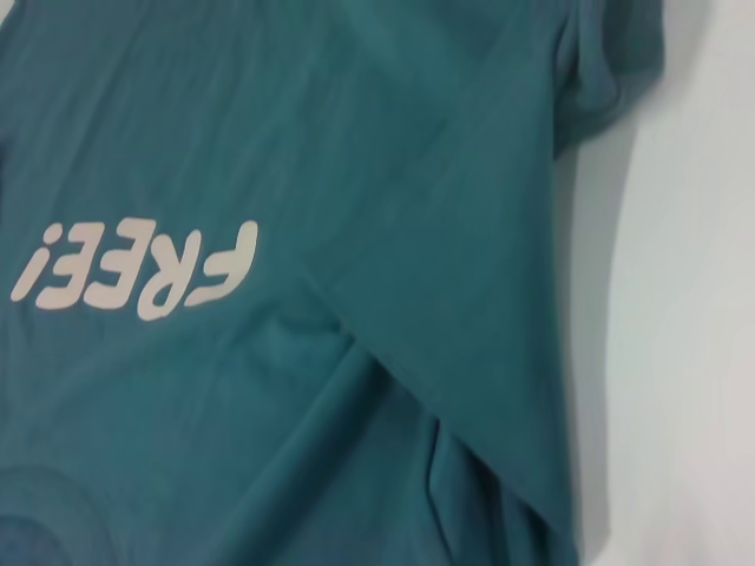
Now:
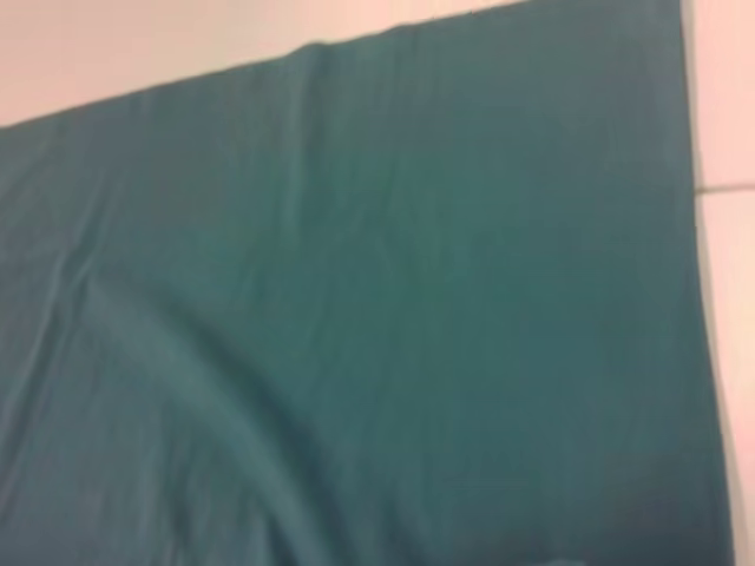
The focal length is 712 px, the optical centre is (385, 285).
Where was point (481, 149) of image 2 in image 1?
out of view
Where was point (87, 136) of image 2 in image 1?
out of view
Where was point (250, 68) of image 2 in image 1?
out of view
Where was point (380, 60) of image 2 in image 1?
out of view
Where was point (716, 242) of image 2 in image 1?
out of view
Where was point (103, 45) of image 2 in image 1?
out of view
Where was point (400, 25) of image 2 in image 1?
out of view
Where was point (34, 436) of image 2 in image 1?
[110, 165]
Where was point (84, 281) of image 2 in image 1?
[151, 39]
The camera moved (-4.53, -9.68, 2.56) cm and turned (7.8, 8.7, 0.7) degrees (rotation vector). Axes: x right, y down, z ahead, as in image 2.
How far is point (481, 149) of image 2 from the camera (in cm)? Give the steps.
Match in image 1: out of view, so can't triangulate
Estimated depth ≈ 39.3 cm
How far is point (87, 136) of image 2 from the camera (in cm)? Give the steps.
Match in image 1: out of view, so can't triangulate
Estimated depth ≈ 53.8 cm
